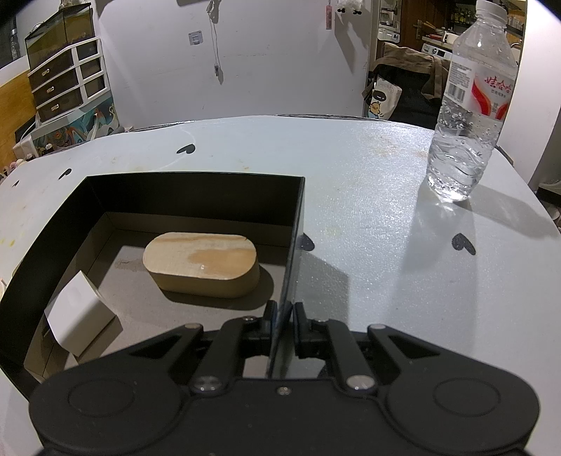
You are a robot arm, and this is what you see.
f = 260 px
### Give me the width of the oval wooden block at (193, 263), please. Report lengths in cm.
4.3 cm.

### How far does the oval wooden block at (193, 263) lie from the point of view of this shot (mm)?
162 mm.

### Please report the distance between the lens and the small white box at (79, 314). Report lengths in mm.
131 mm.

